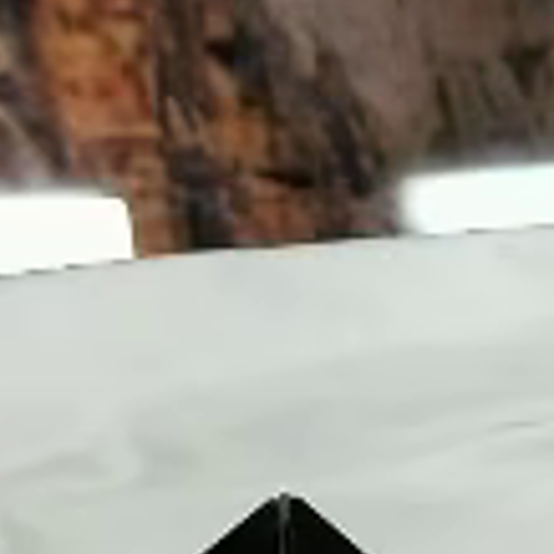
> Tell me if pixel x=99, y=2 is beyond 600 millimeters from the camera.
no
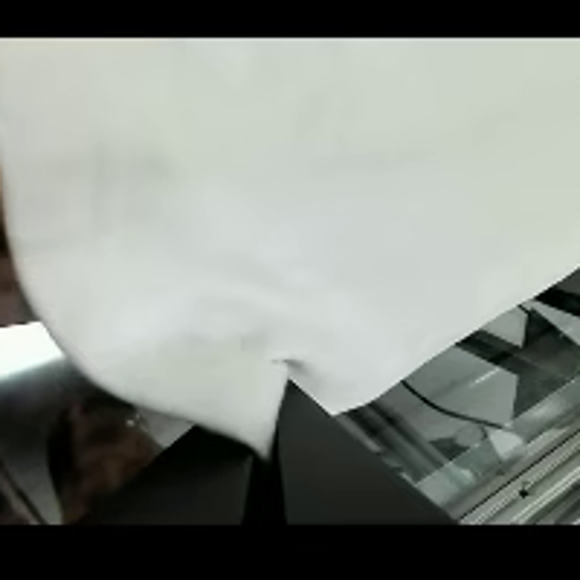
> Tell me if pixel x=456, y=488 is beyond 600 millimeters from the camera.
no
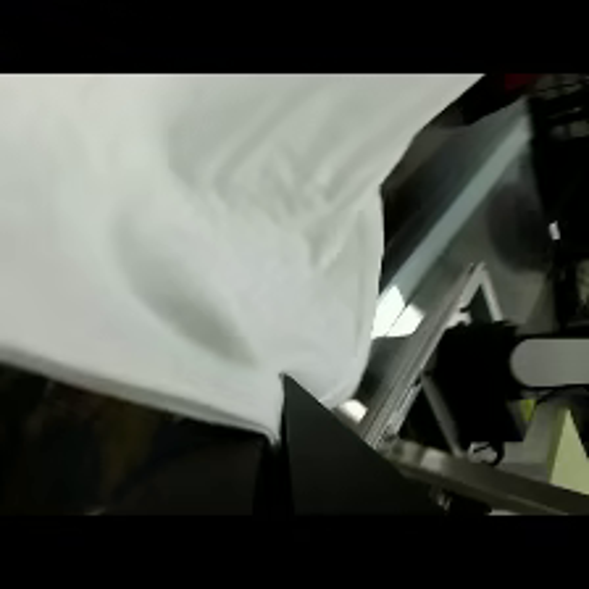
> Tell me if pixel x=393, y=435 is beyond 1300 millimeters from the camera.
no
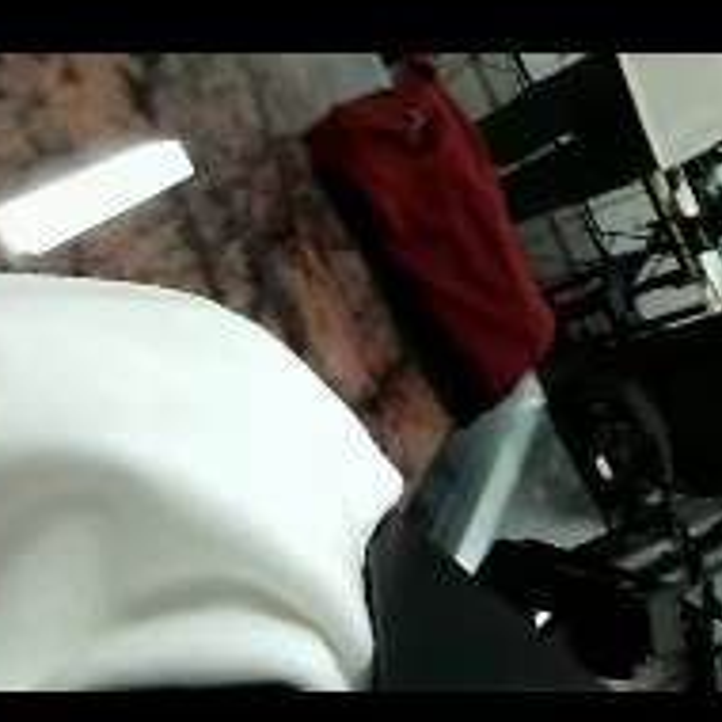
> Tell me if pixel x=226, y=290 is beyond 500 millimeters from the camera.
yes
